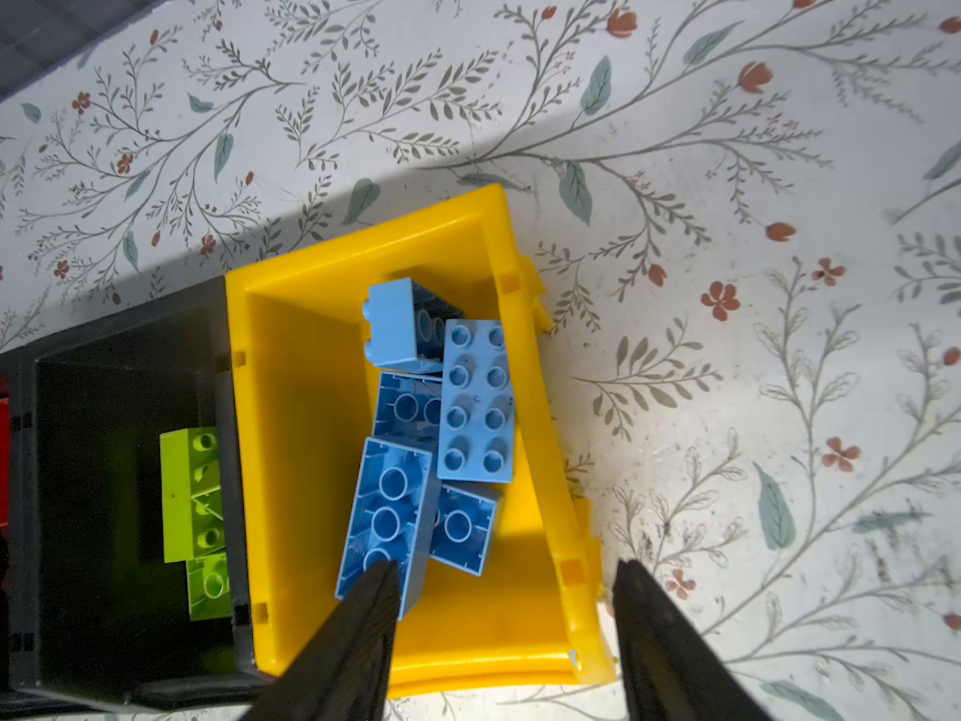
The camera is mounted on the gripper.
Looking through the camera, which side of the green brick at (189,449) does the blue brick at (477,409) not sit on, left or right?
Left
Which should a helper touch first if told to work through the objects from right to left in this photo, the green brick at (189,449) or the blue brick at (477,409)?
The blue brick
